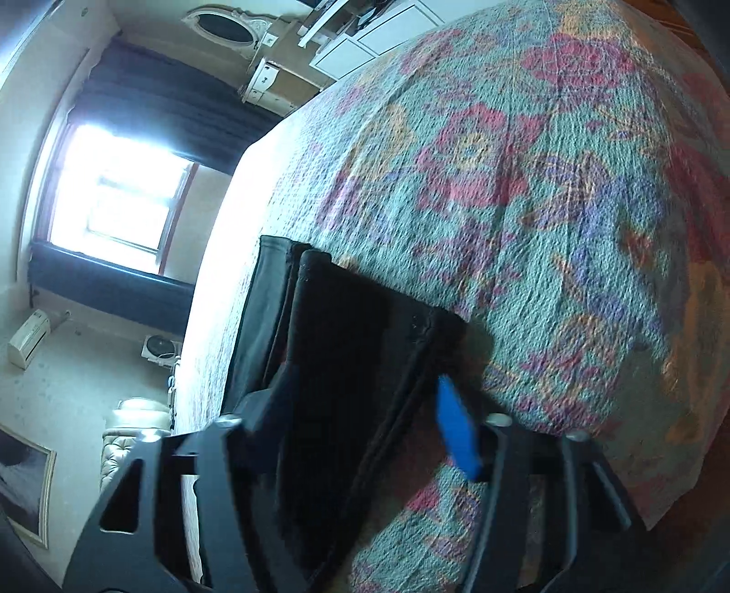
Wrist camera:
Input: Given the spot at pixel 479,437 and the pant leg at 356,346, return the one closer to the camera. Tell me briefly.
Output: The spot at pixel 479,437.
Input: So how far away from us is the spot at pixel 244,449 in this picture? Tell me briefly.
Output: Approximately 6.7 cm.
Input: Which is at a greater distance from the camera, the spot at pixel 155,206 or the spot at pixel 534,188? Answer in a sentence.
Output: The spot at pixel 155,206 sits farther back.
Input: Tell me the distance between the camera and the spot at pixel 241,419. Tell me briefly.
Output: Roughly 7.6 cm.
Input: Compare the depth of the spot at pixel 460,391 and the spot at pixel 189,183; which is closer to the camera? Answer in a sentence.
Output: It's the spot at pixel 460,391.
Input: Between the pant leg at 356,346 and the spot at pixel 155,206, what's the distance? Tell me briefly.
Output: approx 325.5 cm
